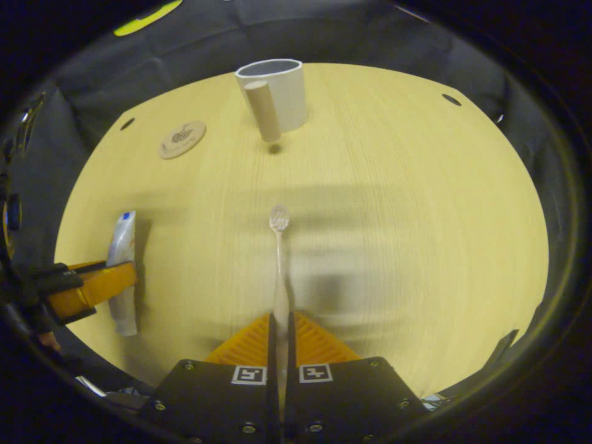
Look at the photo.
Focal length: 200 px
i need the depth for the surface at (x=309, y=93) 27.8 centimetres
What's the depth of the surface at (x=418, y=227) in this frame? 17.4 centimetres
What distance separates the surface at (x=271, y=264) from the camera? 17.4 centimetres
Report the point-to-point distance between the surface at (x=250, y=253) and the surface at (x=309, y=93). 31.2 centimetres
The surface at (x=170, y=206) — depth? 20.9 centimetres
